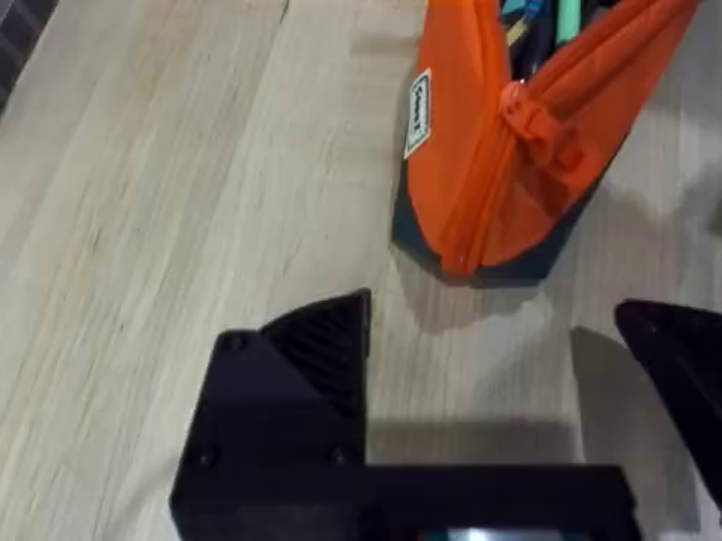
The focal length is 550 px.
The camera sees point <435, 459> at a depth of 23.9 cm.
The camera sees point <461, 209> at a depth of 21.4 cm.
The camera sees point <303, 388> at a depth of 14.6 cm.
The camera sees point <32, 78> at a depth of 32.1 cm.
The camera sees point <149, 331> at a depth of 26.6 cm.
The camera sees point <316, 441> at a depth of 13.1 cm.
